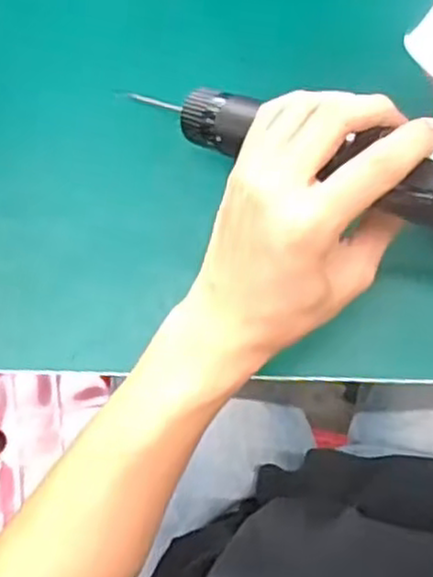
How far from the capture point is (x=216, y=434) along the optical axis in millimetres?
577

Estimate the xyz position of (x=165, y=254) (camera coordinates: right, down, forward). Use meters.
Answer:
(-0.034, -0.023, 0.494)

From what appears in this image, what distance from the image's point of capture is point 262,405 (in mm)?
611

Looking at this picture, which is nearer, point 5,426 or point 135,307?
point 135,307

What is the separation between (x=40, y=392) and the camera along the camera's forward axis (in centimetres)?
78.9

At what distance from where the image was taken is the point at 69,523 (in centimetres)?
38.4

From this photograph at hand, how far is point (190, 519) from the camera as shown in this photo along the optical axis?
0.569m

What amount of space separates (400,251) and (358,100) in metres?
0.145

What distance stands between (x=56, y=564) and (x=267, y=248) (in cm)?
20.1

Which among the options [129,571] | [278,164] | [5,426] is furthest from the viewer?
[5,426]

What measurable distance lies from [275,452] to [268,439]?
1.2 cm

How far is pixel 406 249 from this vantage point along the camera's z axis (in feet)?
1.509

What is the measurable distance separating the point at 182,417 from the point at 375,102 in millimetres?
182

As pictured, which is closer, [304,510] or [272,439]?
[304,510]

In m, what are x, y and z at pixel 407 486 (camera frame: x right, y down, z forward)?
(0.137, 0.142, 0.527)

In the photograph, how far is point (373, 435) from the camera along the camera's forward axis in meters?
0.652

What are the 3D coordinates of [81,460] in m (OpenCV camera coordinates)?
(-0.072, 0.091, 0.390)

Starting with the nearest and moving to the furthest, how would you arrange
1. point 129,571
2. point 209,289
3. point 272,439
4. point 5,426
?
point 209,289
point 129,571
point 272,439
point 5,426

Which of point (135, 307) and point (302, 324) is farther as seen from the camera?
point (135, 307)

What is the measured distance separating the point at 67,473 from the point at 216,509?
0.202 m

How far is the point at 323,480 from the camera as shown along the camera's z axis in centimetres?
53.7

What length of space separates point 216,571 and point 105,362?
0.510ft

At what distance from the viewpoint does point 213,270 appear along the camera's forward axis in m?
0.370
